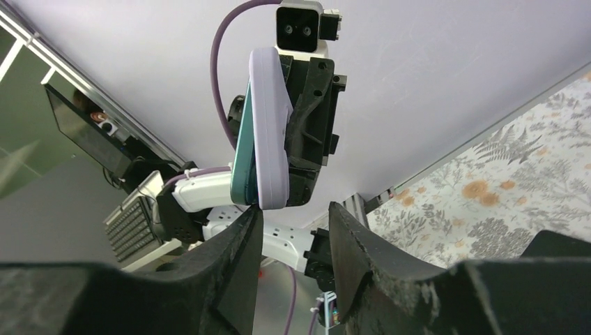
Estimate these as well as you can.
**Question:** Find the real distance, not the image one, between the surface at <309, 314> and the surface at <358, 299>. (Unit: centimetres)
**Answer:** 63.1 centimeters

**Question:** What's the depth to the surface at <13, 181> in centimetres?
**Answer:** 275.9 centimeters

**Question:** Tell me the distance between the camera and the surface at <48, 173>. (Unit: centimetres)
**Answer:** 209.5 centimeters

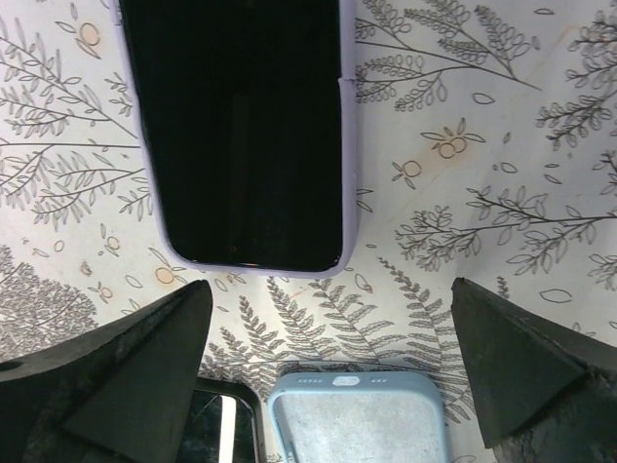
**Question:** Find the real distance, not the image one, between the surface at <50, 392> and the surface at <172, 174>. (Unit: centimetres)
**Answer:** 9.6 centimeters

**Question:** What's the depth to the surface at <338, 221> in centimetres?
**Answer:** 14.2 centimeters

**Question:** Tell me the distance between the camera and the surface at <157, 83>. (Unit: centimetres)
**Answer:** 14.1 centimeters

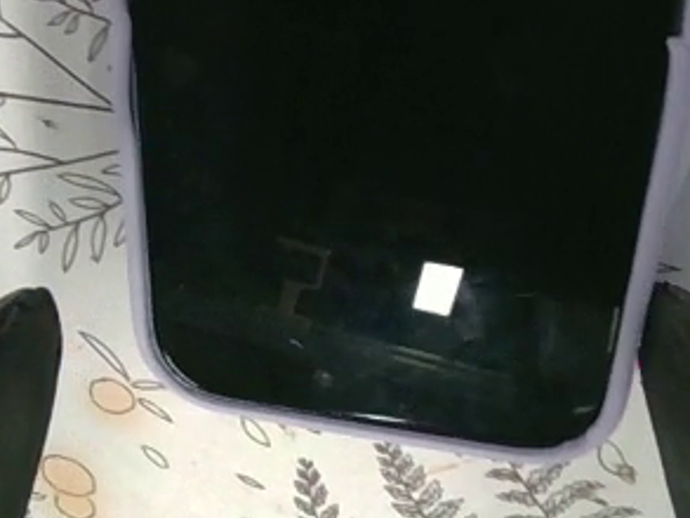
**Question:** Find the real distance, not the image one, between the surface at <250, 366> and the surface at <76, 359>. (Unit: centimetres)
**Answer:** 4.1 centimeters

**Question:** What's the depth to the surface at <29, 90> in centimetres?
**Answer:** 15.6 centimeters

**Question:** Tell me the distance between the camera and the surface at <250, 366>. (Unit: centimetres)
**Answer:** 15.8 centimeters

